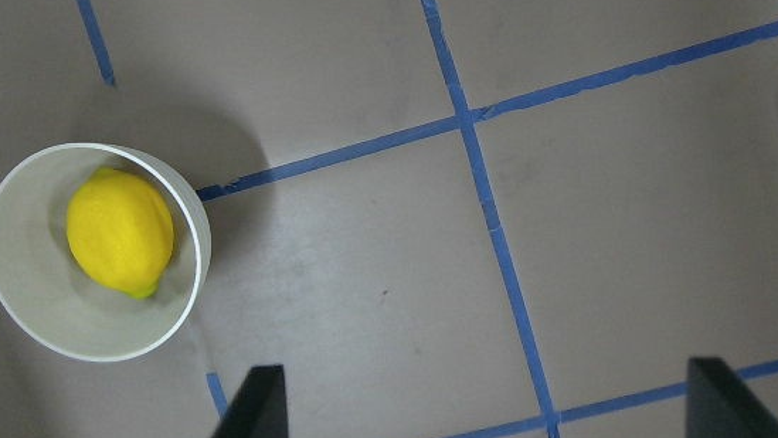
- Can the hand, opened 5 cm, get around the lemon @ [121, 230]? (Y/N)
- N.
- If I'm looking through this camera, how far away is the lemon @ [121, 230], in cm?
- 44.0 cm.
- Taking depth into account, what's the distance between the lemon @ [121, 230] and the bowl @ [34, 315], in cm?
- Somewhere around 9.0 cm.
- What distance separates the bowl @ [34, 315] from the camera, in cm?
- It's 45.2 cm away.
